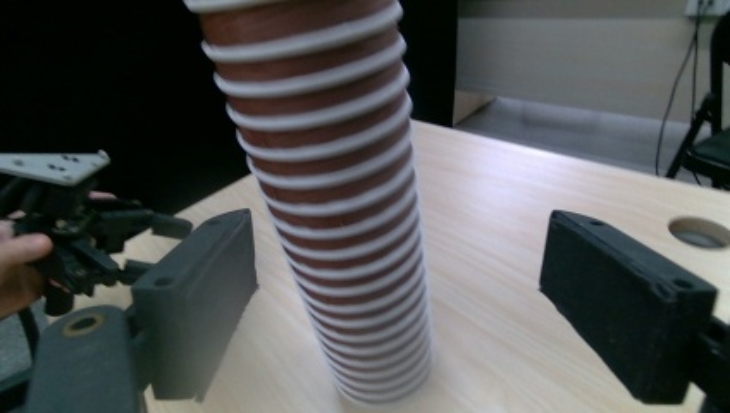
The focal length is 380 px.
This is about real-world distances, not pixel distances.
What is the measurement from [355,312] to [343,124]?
113mm

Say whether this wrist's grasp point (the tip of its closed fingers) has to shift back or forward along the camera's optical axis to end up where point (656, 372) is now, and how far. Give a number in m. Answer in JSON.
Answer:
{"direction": "back", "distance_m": 0.045}

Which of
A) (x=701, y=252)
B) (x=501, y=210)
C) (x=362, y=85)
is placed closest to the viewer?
(x=362, y=85)

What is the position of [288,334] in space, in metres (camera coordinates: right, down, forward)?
(-0.071, 0.121, 0.351)

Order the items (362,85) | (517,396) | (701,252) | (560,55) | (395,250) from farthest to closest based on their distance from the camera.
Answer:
(560,55) → (701,252) → (517,396) → (395,250) → (362,85)

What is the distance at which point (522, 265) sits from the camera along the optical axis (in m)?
0.37

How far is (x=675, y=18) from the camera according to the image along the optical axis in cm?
121.7

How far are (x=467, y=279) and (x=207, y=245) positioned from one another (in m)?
0.33

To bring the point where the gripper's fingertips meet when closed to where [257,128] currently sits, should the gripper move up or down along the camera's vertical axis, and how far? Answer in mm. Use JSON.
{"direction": "up", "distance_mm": 40}

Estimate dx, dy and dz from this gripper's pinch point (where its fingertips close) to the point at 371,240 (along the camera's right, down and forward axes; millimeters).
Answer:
(-5, 11, 80)

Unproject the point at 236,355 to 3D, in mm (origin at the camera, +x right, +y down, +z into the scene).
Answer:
(-117, 137, 341)

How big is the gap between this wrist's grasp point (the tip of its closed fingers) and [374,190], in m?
0.07

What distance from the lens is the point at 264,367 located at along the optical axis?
0.33 m

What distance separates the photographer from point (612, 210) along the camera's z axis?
16.41 inches

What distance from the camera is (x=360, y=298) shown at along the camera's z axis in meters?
0.21

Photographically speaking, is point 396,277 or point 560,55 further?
point 560,55

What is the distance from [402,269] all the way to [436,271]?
7.19 inches

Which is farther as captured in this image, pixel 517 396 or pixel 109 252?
pixel 109 252

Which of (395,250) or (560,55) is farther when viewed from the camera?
(560,55)

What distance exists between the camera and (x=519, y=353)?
300mm

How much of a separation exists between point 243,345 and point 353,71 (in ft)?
0.96

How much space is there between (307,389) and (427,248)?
0.626ft

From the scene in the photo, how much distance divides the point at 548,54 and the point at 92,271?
5.651 ft

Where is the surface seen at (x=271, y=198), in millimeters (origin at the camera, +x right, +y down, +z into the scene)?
(-47, -4, 191)

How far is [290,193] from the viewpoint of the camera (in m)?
0.18

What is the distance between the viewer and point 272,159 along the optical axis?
171 mm

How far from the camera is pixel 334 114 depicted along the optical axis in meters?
0.15
